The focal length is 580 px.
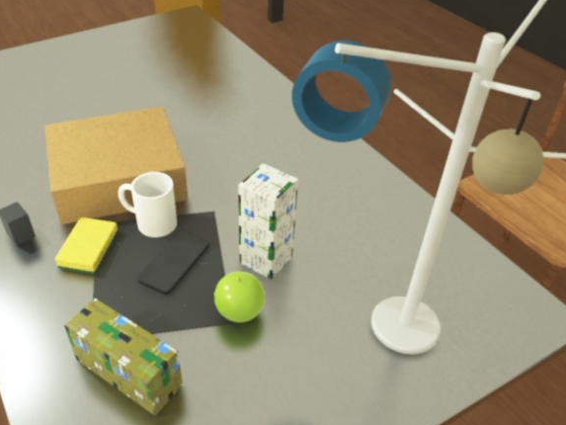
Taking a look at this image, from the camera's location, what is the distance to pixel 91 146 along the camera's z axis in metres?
1.160

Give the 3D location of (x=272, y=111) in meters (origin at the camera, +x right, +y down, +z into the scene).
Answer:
(-0.027, -0.250, 1.437)

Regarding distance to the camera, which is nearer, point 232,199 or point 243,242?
point 243,242

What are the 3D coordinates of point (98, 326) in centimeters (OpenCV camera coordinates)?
(-27.0, 16.7, 83.1)

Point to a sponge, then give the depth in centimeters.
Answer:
[87,245], 103.9 centimeters

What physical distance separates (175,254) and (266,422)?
0.360 m

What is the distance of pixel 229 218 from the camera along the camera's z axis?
45.12 inches

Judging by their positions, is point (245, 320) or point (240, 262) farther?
point (240, 262)

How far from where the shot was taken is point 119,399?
0.847 meters

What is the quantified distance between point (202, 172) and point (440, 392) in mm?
654

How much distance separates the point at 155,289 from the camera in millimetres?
996

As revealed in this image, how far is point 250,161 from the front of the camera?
128.5 centimetres

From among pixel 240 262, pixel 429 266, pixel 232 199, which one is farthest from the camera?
pixel 232 199

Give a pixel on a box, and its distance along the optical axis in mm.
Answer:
(267,219), 944 mm

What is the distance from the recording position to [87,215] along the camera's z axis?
1.120m

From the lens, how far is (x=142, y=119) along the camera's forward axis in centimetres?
124.0

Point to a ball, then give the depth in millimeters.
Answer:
(508, 162), 541 millimeters

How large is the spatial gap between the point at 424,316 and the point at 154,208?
1.658ft

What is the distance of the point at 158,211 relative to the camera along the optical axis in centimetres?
105.5

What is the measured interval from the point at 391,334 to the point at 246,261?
282 millimetres
